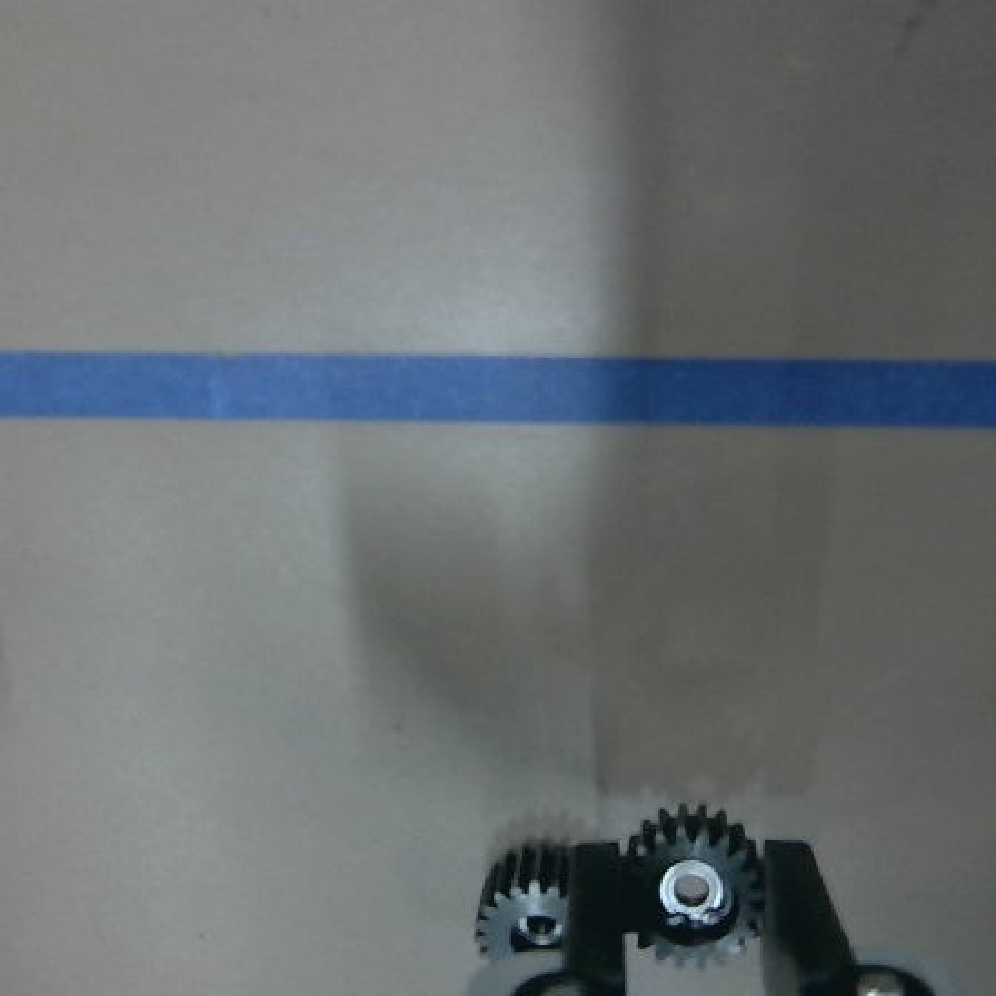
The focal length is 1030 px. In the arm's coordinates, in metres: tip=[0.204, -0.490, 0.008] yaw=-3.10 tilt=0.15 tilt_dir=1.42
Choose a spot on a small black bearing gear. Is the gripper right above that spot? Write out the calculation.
Small black bearing gear: at (688, 883)
Where the gripper would land: (690, 907)
Offset right in the picture ≈ -0.001 m
Offset up in the picture ≈ 0.007 m
Picture right, in the arm's axes = (cos(yaw), sin(yaw)) = (cos(-3.10), sin(-3.10)) = (-0.999, -0.042)
Picture up, in the arm's axes = (-sin(yaw), cos(yaw)) = (0.042, -0.999)
Move = offset right · picture right + offset up · picture up = -0.001 · (-0.999, -0.042) + 0.007 · (0.042, -0.999) = (0.001, -0.007) m
Goal = tip + move = (0.204, -0.490) + (0.001, -0.007) = (0.205, -0.497) m
Length of the move = √(0.001² + (-0.007)²) = 0.007 m
Lined up (within 0.02 m)? 0.007 < 0.02, so yes
